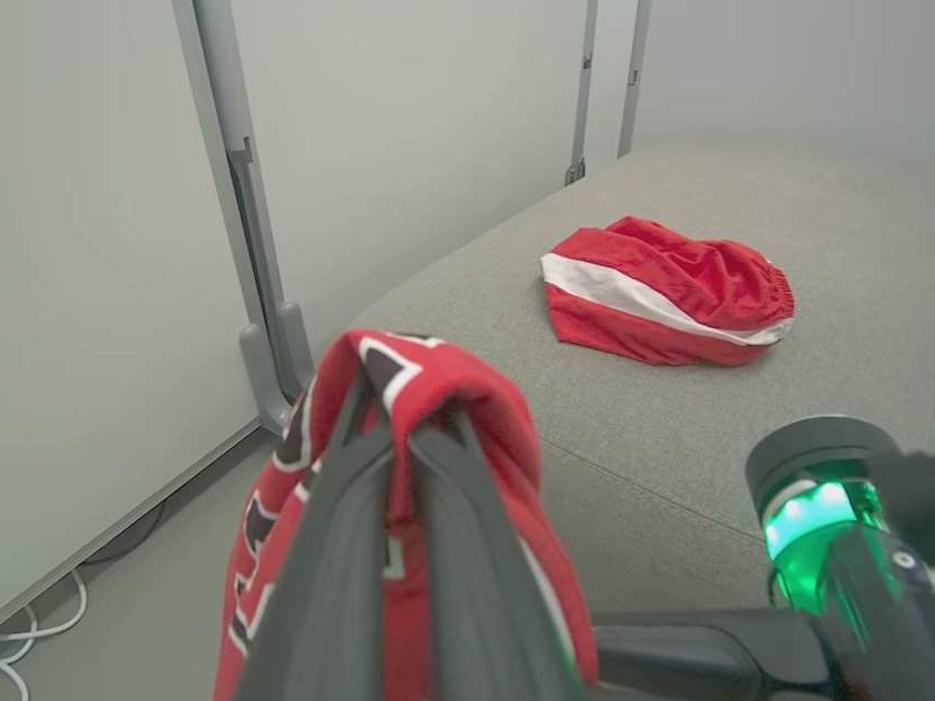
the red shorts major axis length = 8.9 inches
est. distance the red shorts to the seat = 14.4 inches
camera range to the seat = 26.3 inches
